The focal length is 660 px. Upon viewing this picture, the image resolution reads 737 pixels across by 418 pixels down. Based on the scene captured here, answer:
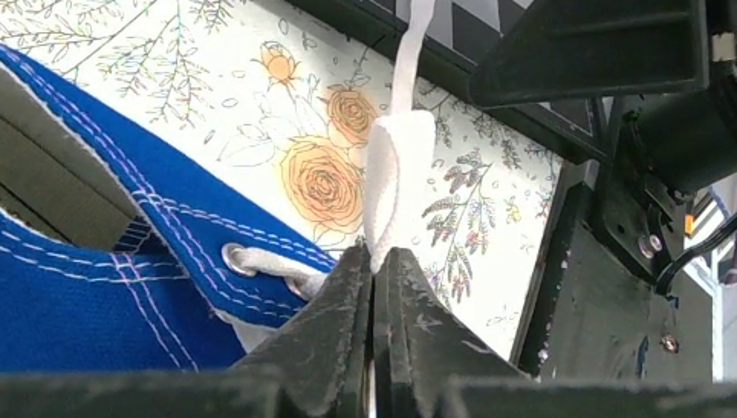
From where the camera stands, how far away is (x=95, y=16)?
0.23 meters

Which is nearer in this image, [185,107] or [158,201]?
[158,201]

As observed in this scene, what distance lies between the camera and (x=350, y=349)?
8.8 cm

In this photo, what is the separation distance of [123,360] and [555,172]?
279mm

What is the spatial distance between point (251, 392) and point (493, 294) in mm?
267

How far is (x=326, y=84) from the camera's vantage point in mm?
285

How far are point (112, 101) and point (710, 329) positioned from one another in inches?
13.68

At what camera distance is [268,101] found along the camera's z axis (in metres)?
0.26

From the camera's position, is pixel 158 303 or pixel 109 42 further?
pixel 109 42

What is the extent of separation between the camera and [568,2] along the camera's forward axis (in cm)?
22.1

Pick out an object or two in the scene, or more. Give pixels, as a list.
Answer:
- white lace (395, 166)

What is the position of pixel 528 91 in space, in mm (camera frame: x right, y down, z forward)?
(58, -43, 234)

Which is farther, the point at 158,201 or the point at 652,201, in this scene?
the point at 652,201

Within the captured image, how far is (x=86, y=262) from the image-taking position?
0.443 feet

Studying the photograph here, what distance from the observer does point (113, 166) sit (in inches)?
5.68

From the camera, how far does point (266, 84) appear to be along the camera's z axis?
264 mm

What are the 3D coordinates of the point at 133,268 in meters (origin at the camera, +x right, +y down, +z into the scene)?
(-0.049, 0.012, 0.141)

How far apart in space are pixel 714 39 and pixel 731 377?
0.24 meters
